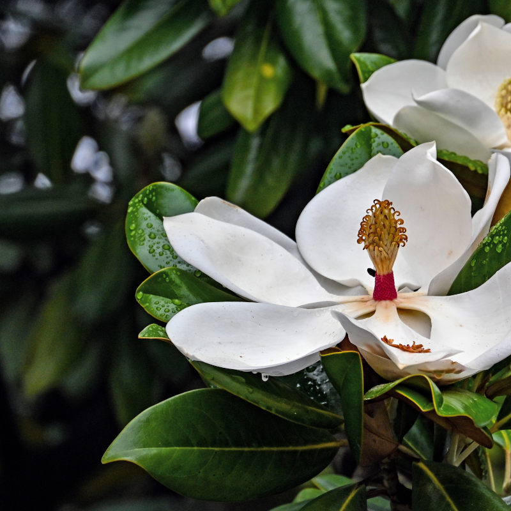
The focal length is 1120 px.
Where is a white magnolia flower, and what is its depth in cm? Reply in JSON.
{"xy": [345, 282], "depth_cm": 62.1}
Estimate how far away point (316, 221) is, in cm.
62.4
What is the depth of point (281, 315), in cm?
55.5
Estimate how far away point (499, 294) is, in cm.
53.8
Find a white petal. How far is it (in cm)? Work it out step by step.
Pixel: (254, 335)
Edge pixels: (167, 330), (342, 338)
Apparent size = √((342 - 167)² + (338 - 330)²) = 175 px
Actual size ≈ 8.4 cm
Depth = focal length · actual size / apparent size = 1120 · 8.4 / 175 = 53.8 cm
